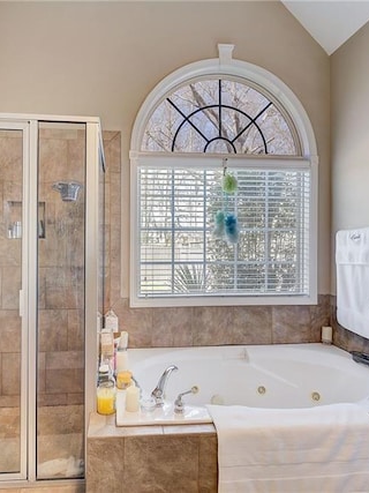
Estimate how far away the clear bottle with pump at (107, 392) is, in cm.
173.0
